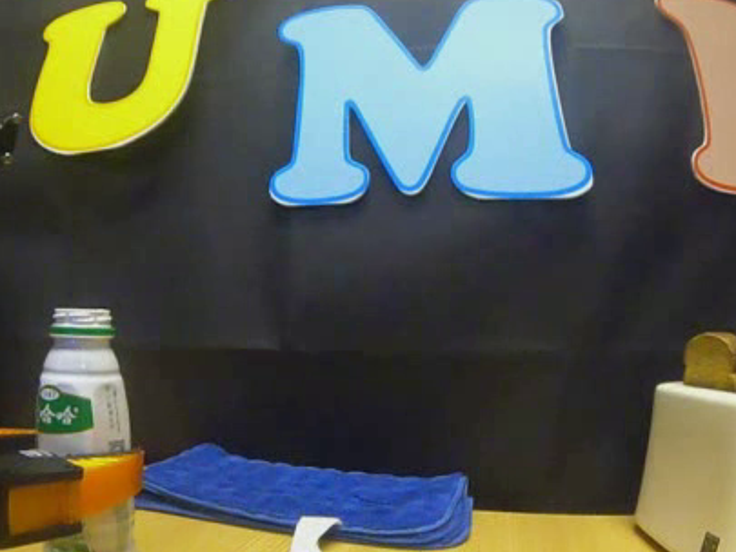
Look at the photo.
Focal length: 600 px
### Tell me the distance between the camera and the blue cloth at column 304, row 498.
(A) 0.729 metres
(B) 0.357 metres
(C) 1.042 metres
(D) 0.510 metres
(D) 0.510 metres

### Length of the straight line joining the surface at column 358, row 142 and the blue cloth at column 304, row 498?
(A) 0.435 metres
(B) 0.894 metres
(A) 0.435 metres

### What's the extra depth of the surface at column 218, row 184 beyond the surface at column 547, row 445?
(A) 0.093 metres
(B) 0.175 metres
(A) 0.093 metres

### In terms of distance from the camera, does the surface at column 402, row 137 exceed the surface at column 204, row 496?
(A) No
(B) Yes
(B) Yes

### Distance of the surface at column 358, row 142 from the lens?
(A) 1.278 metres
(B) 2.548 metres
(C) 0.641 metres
(C) 0.641 metres

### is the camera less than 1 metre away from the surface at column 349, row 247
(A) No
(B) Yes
(B) Yes

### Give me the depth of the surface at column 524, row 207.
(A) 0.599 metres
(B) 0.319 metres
(A) 0.599 metres

